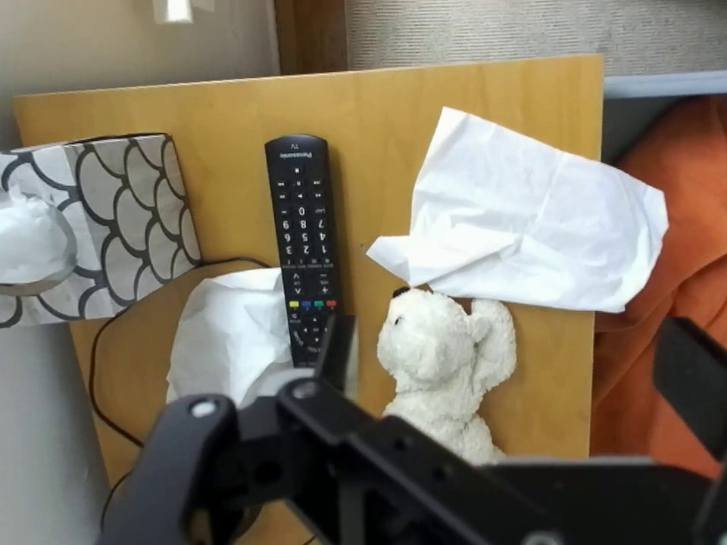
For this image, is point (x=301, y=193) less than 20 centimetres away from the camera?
No
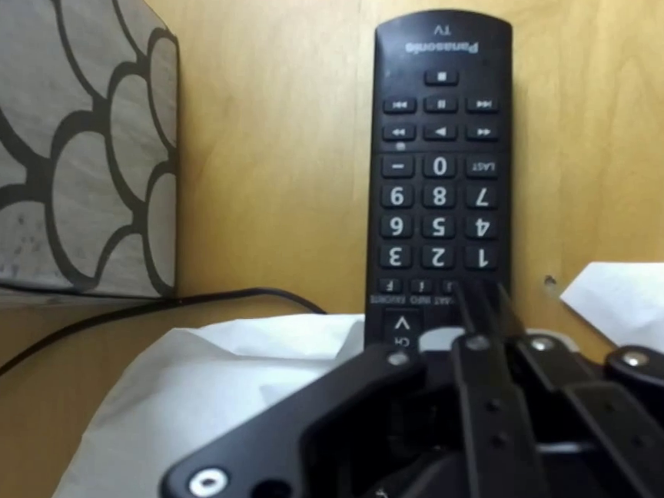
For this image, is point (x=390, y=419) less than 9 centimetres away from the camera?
No
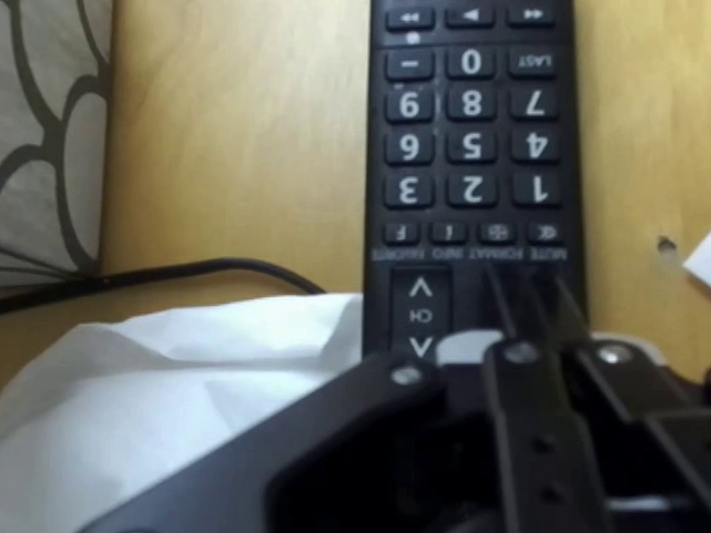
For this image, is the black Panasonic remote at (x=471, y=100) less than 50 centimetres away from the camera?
Yes
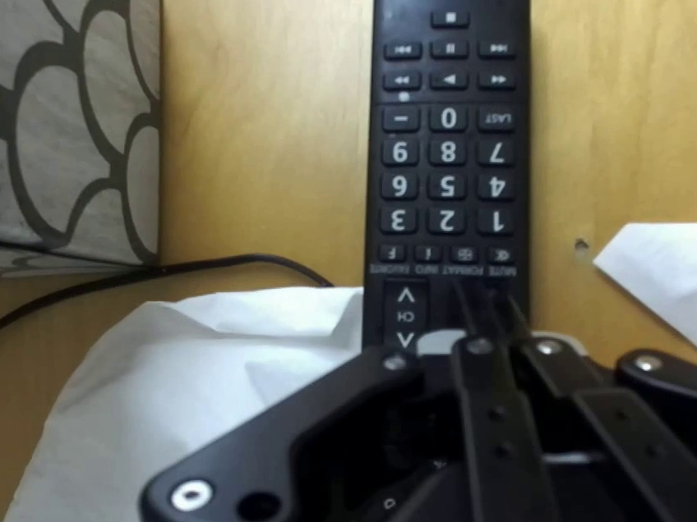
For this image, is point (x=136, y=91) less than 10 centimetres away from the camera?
No
